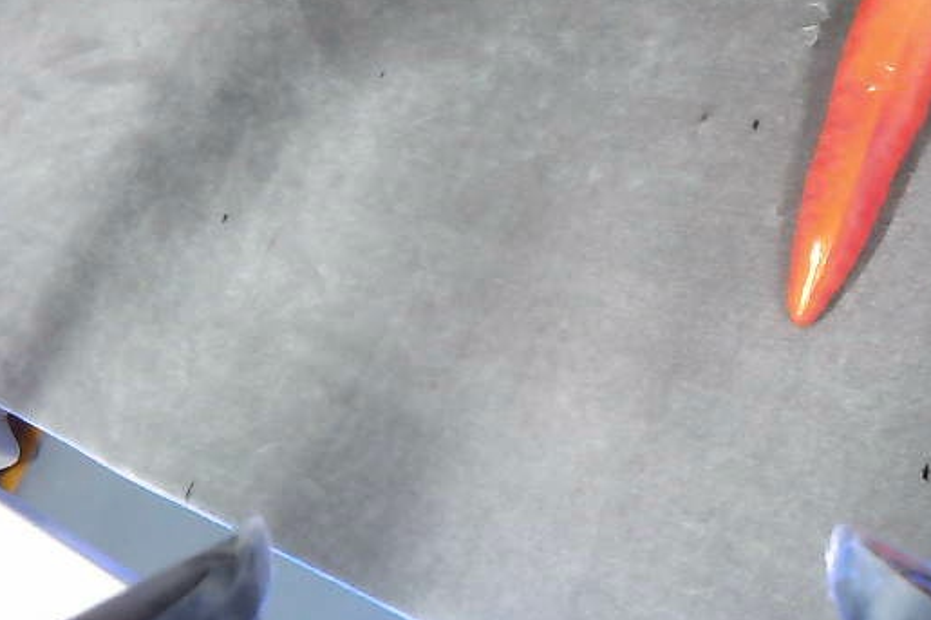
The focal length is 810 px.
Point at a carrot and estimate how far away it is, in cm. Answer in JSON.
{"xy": [910, 15], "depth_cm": 30.3}
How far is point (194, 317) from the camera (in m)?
0.456
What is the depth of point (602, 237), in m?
0.369
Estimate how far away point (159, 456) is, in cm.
43.6
